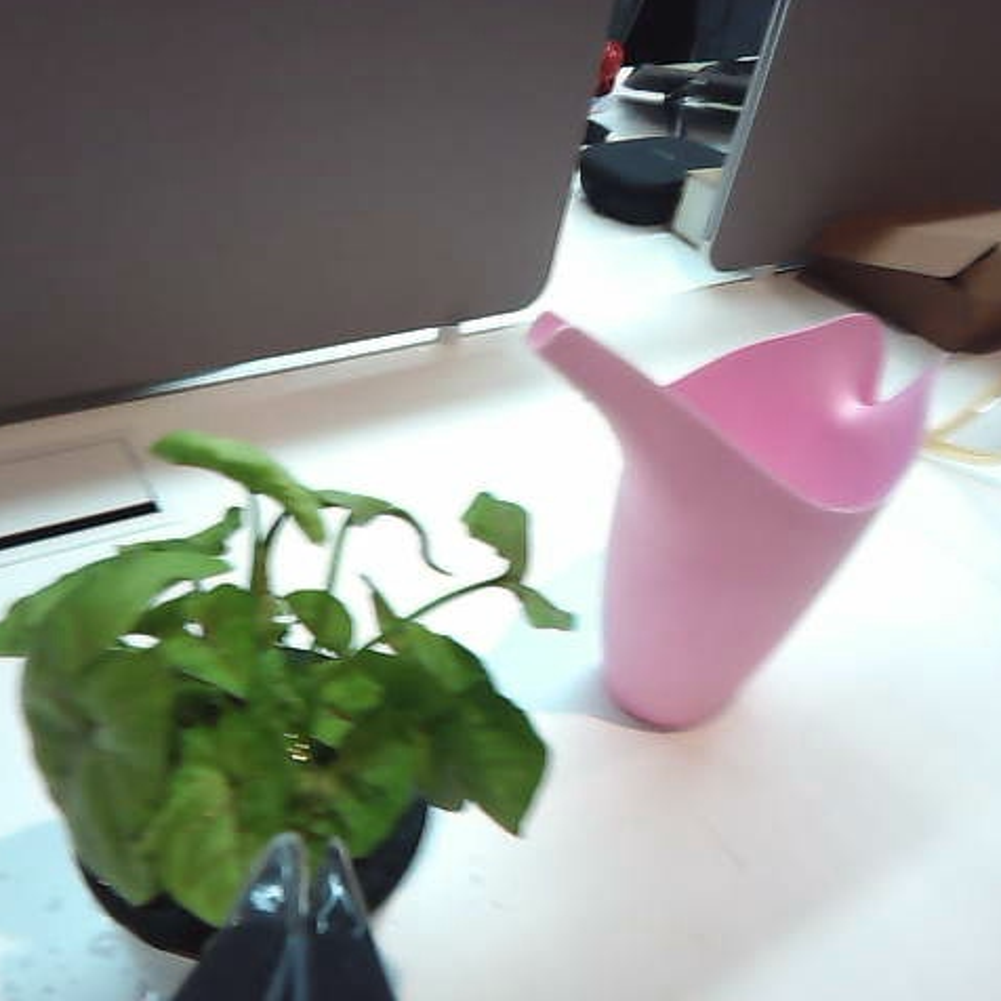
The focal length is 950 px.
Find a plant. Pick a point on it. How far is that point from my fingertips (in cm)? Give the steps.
Where the fingertips would meet: at (309, 881), depth ≈ 9.5 cm
Plant: at (209, 716), depth ≈ 28.3 cm
Forward = object depth - fingertip depth = 28.3 - 9.5 = 18.8 cm
Right of the fingertips ≈ -4.8 cm
Down from the fingertips ≈ 2.6 cm
Total distance = √(forward² + right² + down²) = √(18.8² + (-4.8)² + 2.6²) = 19.6 cm
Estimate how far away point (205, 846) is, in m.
0.253
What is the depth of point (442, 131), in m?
0.736
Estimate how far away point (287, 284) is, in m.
0.756
